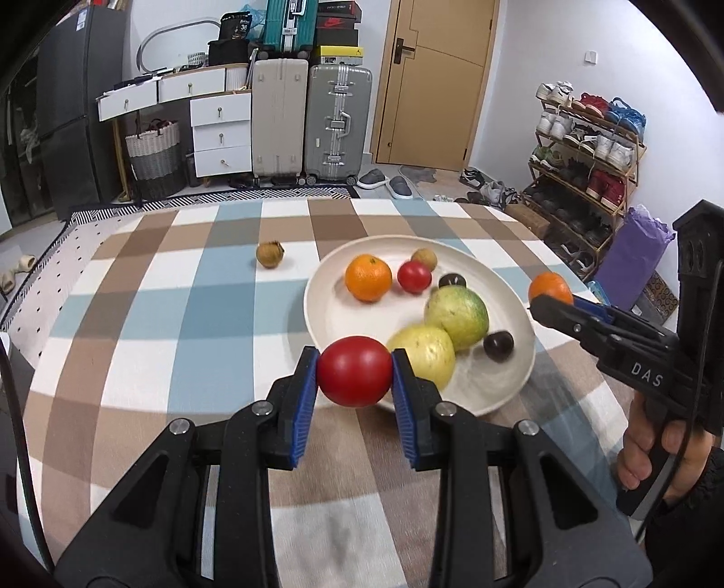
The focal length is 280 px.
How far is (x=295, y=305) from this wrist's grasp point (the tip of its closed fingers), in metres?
0.118

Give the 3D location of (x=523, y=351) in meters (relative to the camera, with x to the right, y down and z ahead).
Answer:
(0.140, 0.056, 0.195)

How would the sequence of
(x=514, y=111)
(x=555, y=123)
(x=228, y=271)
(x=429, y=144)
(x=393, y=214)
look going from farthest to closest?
1. (x=429, y=144)
2. (x=514, y=111)
3. (x=555, y=123)
4. (x=393, y=214)
5. (x=228, y=271)

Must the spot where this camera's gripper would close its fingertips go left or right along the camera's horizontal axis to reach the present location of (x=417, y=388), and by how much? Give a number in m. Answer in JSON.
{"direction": "right", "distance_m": 0.023}

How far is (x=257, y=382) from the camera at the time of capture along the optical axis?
0.580 ft

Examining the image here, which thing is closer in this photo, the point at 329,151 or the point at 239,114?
the point at 239,114

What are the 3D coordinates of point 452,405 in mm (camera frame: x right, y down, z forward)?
(32, 39, 80)

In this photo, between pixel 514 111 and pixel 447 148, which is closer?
pixel 514 111

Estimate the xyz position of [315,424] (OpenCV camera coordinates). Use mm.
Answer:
(-25, 90, 160)

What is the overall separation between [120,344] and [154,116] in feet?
6.603

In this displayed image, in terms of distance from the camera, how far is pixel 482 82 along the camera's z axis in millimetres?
1688

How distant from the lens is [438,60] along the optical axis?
5.050 ft

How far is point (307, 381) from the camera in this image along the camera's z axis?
97 mm

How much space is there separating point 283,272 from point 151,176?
1.563m

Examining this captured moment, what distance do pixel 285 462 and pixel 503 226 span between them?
47.4 cm

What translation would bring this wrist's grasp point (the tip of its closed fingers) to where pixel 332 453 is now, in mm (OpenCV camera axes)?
(-13, 69, 15)

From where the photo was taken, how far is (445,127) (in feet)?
6.398

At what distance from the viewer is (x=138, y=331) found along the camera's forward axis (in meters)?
0.187

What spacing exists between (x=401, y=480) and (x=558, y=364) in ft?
0.626

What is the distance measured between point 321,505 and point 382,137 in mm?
2222

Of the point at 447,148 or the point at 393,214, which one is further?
the point at 447,148

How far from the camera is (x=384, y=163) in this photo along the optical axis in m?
2.090

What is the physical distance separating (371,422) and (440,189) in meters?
1.866

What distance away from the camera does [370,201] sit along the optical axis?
416 mm

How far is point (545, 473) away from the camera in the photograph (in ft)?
0.163

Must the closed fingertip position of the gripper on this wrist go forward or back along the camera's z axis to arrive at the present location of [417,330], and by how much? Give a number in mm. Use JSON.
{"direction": "forward", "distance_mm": 35}

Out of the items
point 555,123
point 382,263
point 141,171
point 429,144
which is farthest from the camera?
point 429,144
